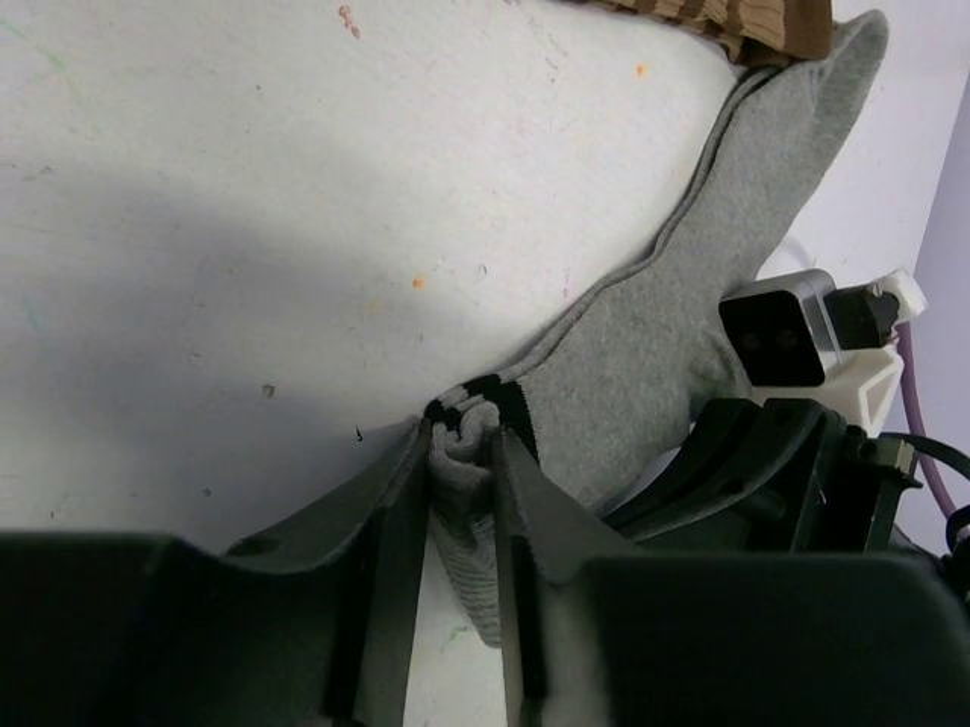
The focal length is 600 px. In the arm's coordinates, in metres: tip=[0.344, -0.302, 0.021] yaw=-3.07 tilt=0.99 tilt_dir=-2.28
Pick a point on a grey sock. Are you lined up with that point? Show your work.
Grey sock: at (608, 393)
Where the gripper would land, going straight down: (459, 437)
Error right in the picture ≈ 0.068 m
Error up in the picture ≈ -0.003 m
Picture right, in the arm's axes = (cos(yaw), sin(yaw)) = (cos(-3.07), sin(-3.07)) = (-0.997, -0.072)
Picture up, in the arm's axes = (-sin(yaw), cos(yaw)) = (0.072, -0.997)
Move = error right * picture right + error up * picture up = 0.068 * (-0.997, -0.072) + (-0.003) * (0.072, -0.997) = (-0.068, -0.002) m
Goal = tip + move = (0.344, -0.302) + (-0.068, -0.002) = (0.276, -0.304) m
Distance to move = sqrt((-0.068)^2 + (-0.002)^2) = 0.068 m
Lined up (within 0.02 m)? 0.068 >= 0.02, so no
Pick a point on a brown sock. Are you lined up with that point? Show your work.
Brown sock: at (760, 31)
Where the gripper would land, going straight down: (459, 437)
Error right in the picture ≈ 0.132 m
Error up in the picture ≈ 0.118 m
Picture right, in the arm's axes = (cos(yaw), sin(yaw)) = (cos(-3.07), sin(-3.07)) = (-0.997, -0.072)
Picture up, in the arm's axes = (-sin(yaw), cos(yaw)) = (0.072, -0.997)
Move = error right * picture right + error up * picture up = 0.132 * (-0.997, -0.072) + 0.118 * (0.072, -0.997) = (-0.123, -0.127) m
Goal = tip + move = (0.344, -0.302) + (-0.123, -0.127) = (0.221, -0.429) m
Distance to move = sqrt((-0.123)^2 + (-0.127)^2) = 0.177 m
Lined up (within 0.02 m)? 0.177 >= 0.02, so no
